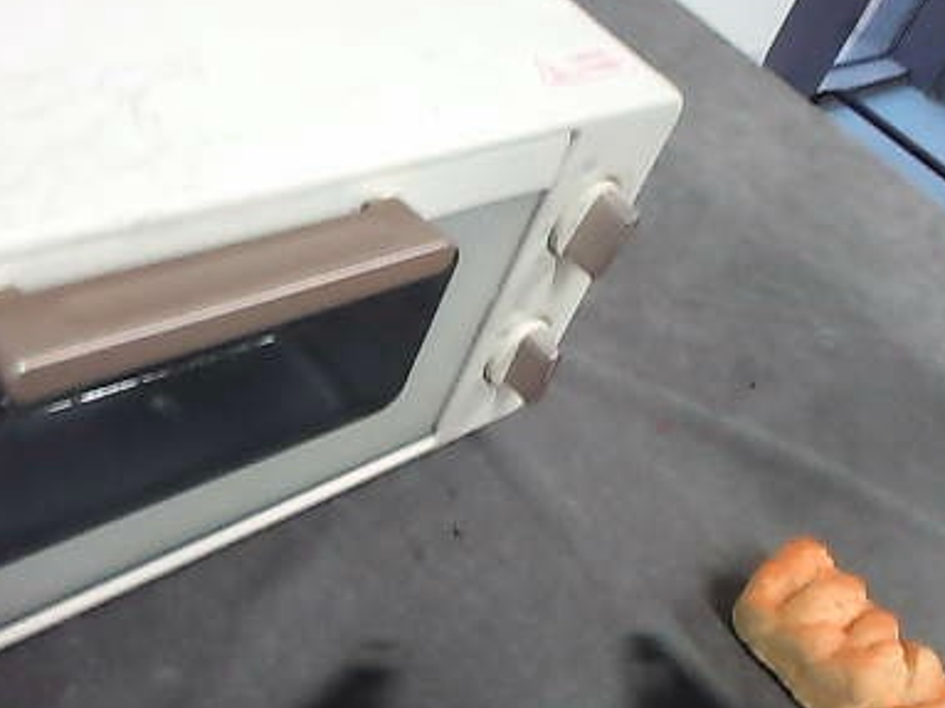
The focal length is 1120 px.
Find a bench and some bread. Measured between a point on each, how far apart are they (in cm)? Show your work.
Bench: pixel (697, 430), depth ≈ 62.4 cm
Bread: pixel (847, 652), depth ≈ 49.3 cm
Difference in the image plane ≈ 10.5 cm
Depth difference = 62.4 - 49.3 = 13.1 cm
Straight-line distance = √(difference in the image plane² + depth difference²) = √(10.5² + 13.1²) = 16.8 cm
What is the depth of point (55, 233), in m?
0.257
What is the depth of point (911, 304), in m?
0.813
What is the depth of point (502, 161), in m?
0.368
